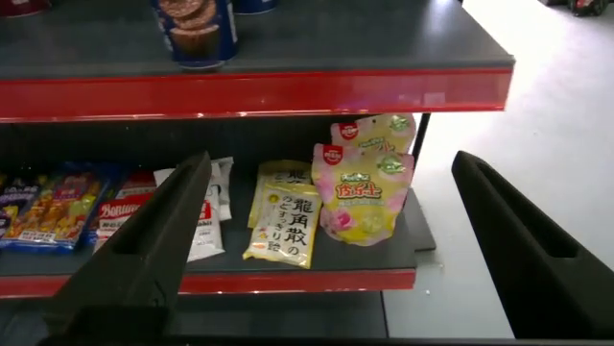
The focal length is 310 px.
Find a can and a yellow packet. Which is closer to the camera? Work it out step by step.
Can: pixel (195, 20), depth ~ 26.5 cm
Yellow packet: pixel (286, 225), depth ~ 63.4 cm
Comparison: 26.5 < 63.4
Closer to the camera: can
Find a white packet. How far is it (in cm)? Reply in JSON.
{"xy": [207, 246], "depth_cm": 61.4}
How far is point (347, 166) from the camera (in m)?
0.545
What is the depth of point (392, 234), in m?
0.640
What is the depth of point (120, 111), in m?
0.292
